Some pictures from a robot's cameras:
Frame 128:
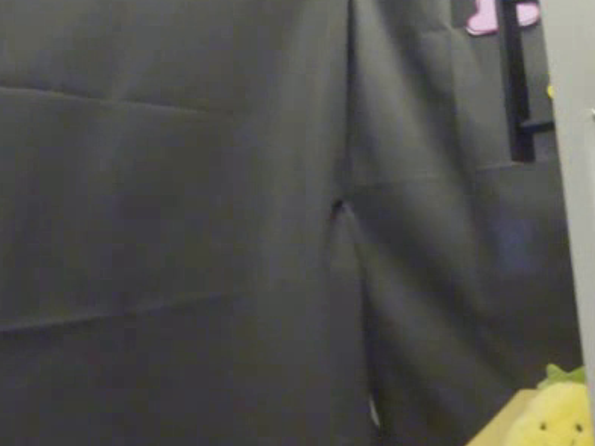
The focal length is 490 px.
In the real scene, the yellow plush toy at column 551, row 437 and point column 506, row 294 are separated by 562 mm, point to point.
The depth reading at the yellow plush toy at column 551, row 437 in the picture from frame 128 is 521 mm.
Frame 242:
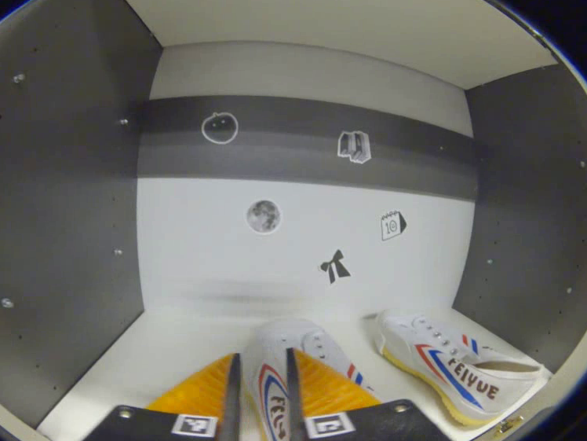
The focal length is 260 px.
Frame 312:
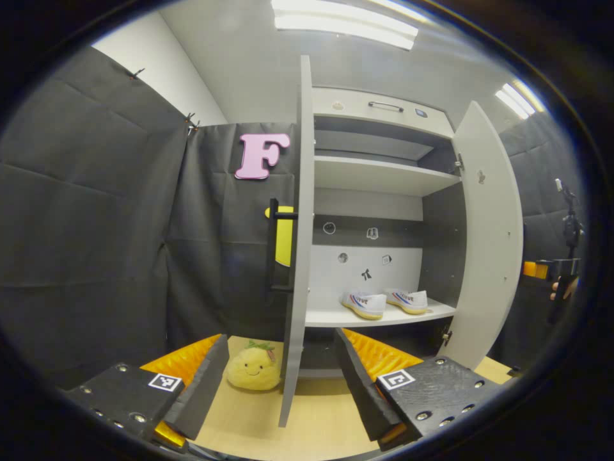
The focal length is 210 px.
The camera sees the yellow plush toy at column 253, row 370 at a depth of 534 mm.
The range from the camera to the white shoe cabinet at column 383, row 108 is 545 mm.
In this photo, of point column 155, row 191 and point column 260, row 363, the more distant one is point column 155, row 191.
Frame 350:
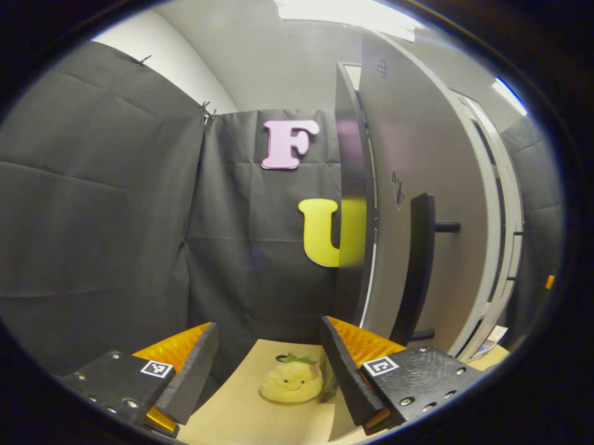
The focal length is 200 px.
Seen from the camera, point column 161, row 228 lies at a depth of 790 mm.
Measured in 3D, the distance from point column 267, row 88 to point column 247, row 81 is 367 mm.
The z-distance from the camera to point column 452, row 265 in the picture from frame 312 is 578 mm.
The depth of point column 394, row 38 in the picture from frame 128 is 1361 mm.
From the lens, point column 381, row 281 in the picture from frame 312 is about 798 mm away.
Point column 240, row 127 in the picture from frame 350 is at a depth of 1200 mm.
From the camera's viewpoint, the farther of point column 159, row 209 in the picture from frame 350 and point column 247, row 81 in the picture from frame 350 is point column 247, row 81 in the picture from frame 350.
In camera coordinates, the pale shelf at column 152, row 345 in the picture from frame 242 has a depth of 212 mm.
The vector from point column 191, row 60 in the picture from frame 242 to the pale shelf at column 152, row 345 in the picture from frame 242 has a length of 396 mm.
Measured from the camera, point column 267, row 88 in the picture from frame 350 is 2617 mm away.
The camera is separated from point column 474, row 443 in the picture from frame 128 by 777 mm.
